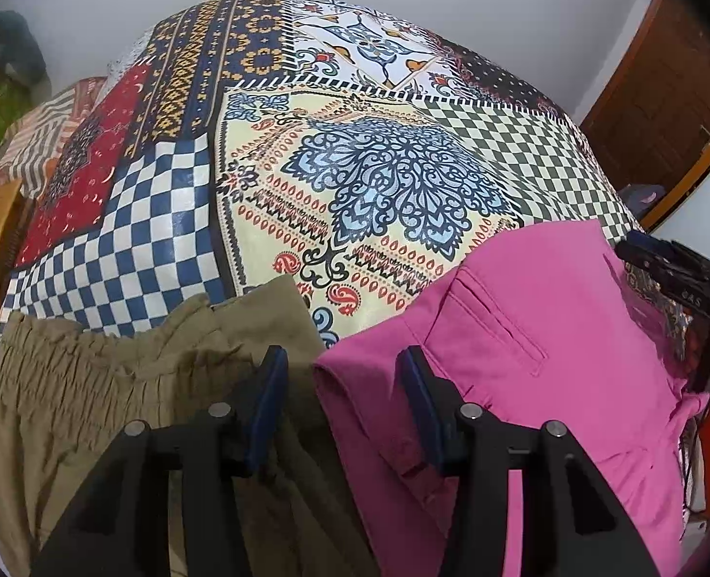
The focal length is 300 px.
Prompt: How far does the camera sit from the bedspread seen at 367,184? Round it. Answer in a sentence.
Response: Its depth is about 0.15 metres.

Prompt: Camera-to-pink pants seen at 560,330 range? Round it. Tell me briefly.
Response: About 0.12 metres.

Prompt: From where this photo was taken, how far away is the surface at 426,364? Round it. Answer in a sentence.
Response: It's about 0.10 metres away.

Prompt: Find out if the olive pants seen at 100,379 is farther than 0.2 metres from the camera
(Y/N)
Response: N

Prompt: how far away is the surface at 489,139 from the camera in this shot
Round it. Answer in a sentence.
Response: The surface at 489,139 sits about 0.24 metres away.

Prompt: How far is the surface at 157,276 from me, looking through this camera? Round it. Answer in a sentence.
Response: I'd say 0.14 metres.

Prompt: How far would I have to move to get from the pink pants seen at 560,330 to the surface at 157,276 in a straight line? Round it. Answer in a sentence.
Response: The distance is about 0.22 metres.

